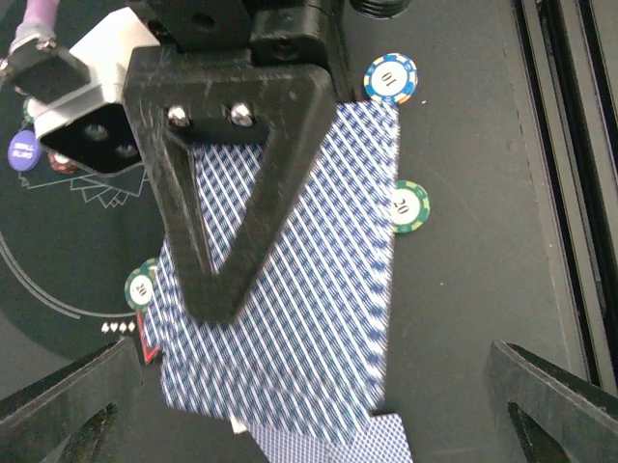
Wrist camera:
Q1. Is the green chip at <410, 198> lost if only the right half of the frame is kept? Format: JSON
A1. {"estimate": "no"}

Q2. Would you agree or disagree that, from the camera's view, the green chip at <410, 198> is not on the gripper's right? Format: JSON
A2. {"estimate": "disagree"}

